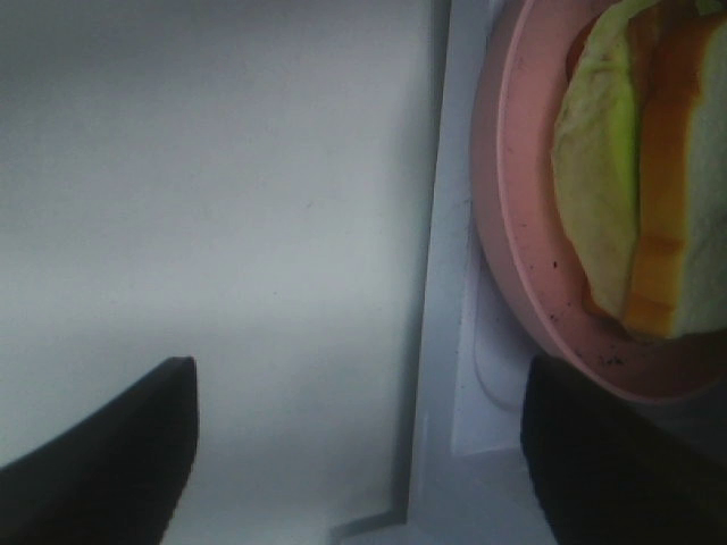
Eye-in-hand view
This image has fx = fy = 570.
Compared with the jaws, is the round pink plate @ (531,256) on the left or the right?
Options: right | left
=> right
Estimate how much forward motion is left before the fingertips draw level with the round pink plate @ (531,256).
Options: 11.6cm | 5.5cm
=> 11.6cm
